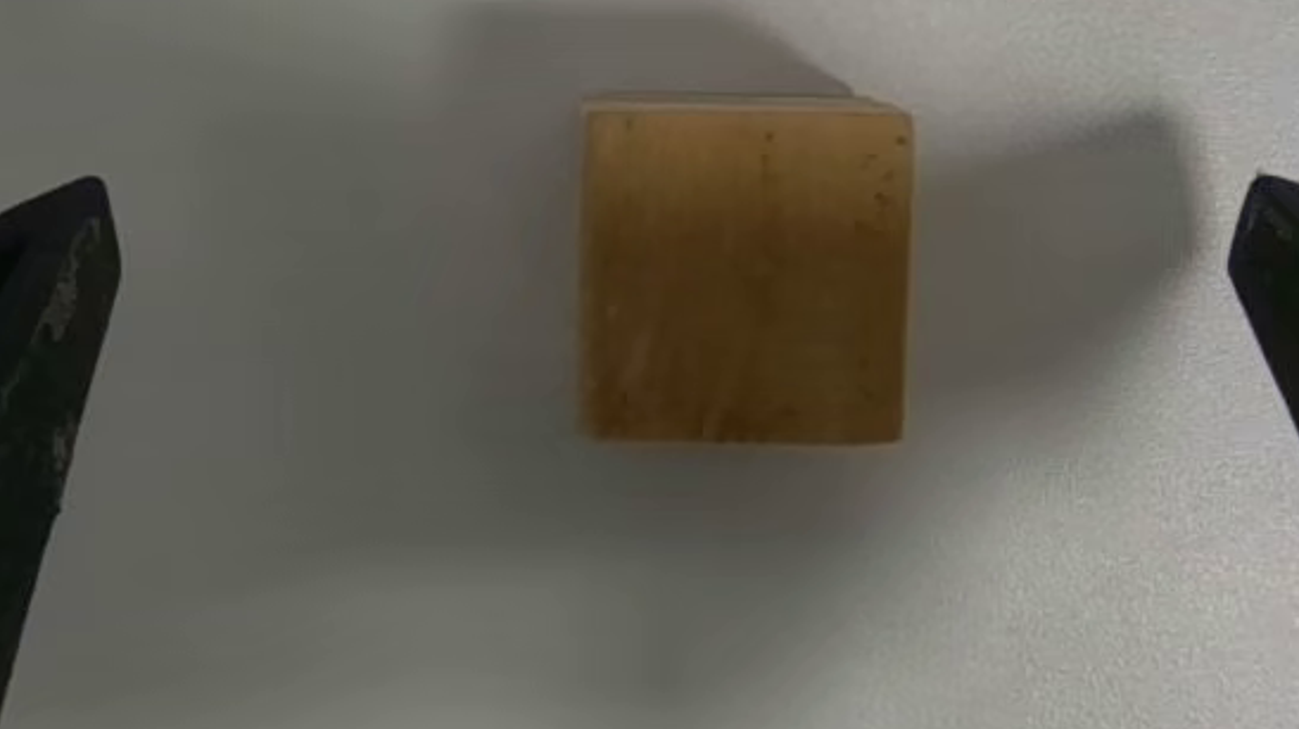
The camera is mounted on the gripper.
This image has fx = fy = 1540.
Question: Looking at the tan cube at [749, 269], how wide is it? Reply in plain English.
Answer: From the image, the width of the tan cube at [749, 269] is estimated at 25 millimeters.

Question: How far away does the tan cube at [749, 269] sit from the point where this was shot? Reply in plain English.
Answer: The distance between the lens and the tan cube at [749, 269] is 118 millimeters.

